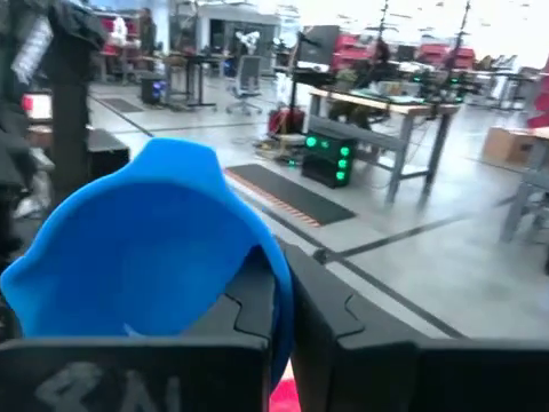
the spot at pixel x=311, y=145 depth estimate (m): 3.75
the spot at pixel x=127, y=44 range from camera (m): 5.64
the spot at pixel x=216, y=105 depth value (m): 6.04
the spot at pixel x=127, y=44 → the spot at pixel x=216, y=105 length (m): 1.70
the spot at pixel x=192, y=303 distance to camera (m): 0.11
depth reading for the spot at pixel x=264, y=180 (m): 3.52
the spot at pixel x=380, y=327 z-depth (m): 0.06
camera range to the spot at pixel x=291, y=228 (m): 2.68
